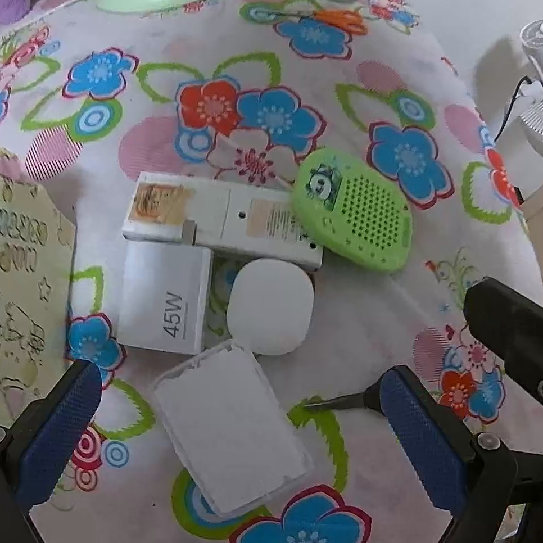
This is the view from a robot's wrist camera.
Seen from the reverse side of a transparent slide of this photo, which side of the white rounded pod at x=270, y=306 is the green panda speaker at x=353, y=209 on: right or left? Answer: Left.
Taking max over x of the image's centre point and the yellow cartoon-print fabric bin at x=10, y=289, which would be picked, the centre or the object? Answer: The centre.
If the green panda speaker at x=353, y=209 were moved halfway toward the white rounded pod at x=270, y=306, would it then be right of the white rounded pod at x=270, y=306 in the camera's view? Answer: Yes.
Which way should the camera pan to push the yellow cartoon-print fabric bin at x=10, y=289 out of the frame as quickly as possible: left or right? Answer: Right.
